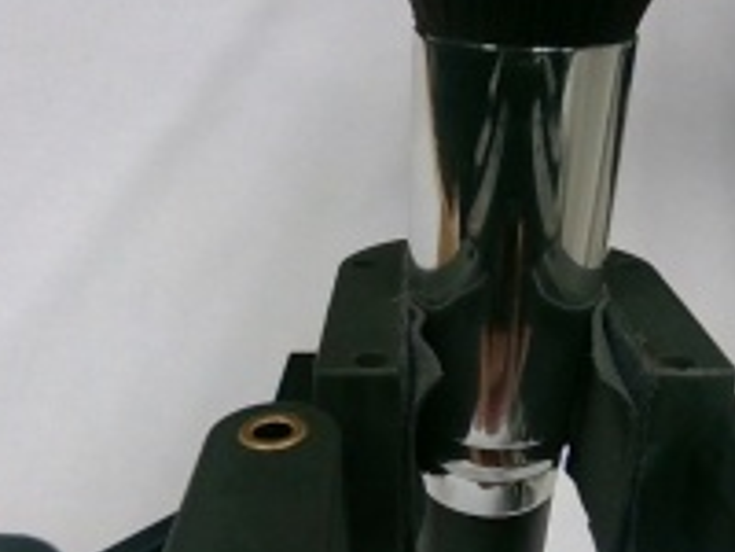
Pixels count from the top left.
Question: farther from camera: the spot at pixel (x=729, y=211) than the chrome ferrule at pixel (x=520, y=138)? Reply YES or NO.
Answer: YES

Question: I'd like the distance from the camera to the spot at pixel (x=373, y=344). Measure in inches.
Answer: That's 3.3 in.

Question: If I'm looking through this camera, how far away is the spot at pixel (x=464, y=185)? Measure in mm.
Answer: Its depth is about 80 mm.

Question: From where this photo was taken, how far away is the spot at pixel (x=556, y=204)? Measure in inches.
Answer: Roughly 3.2 in from the viewpoint.

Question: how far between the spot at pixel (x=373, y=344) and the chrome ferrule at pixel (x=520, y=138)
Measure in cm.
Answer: About 2.5 cm apart.

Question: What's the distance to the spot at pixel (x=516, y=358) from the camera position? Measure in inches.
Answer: It's 3.4 in away.

